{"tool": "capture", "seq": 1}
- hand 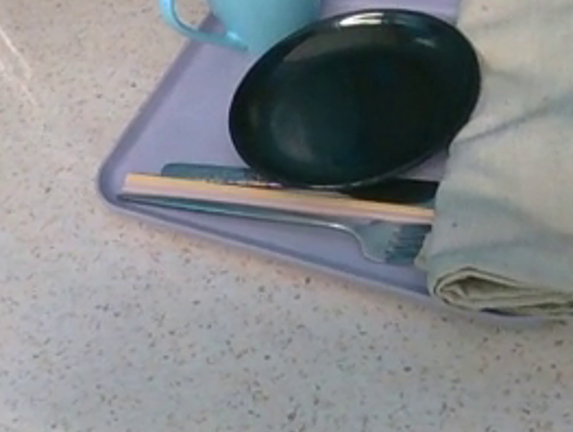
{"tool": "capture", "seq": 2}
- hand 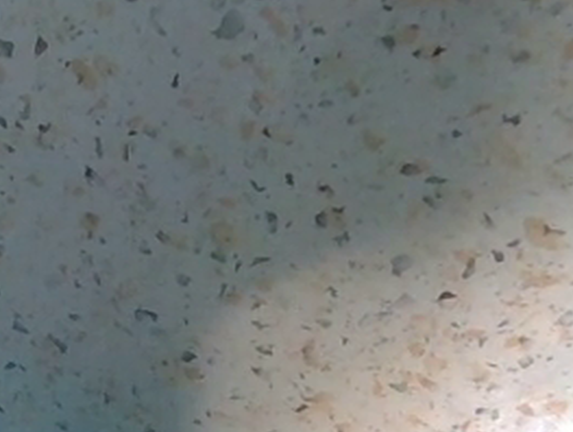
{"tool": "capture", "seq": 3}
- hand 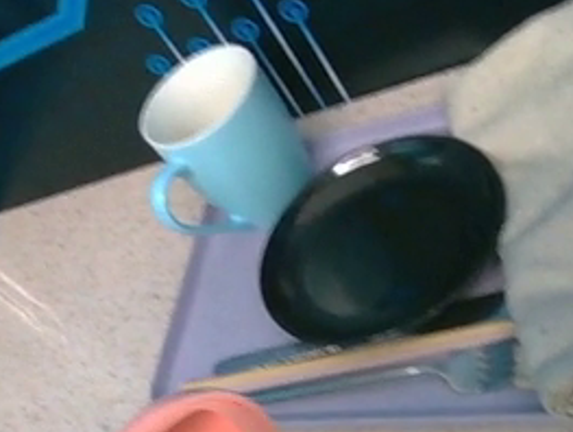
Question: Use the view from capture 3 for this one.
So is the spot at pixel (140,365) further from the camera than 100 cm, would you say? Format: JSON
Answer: {"value": false}

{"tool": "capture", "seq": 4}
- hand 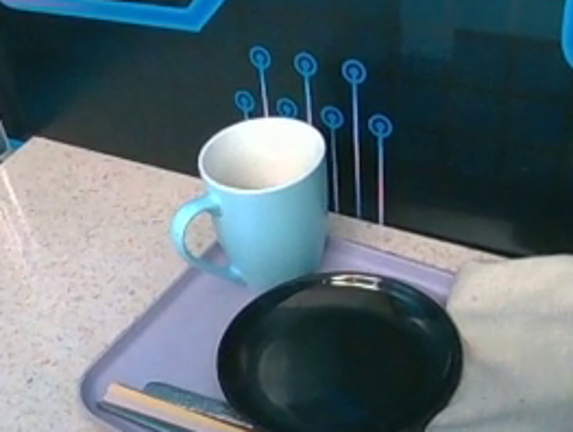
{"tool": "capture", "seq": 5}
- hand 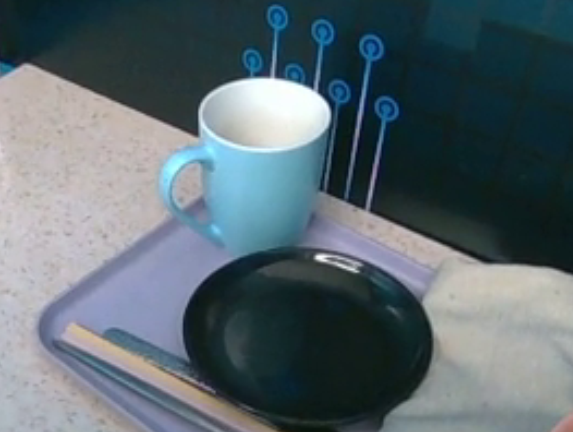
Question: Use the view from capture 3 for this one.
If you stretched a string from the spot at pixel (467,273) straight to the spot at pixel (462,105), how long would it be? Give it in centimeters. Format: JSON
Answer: {"value_cm": 12.0}

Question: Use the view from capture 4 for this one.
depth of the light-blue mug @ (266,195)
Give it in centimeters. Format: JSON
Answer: {"value_cm": 54.6}

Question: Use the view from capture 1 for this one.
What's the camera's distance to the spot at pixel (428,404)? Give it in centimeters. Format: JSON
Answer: {"value_cm": 43.1}

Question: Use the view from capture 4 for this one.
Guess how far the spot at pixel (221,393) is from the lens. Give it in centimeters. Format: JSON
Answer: {"value_cm": 54.7}

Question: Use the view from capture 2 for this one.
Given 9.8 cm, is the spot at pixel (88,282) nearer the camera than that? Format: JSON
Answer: {"value": false}

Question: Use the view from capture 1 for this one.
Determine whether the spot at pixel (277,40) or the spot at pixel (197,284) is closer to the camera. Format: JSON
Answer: {"value": "spot at pixel (197,284)"}

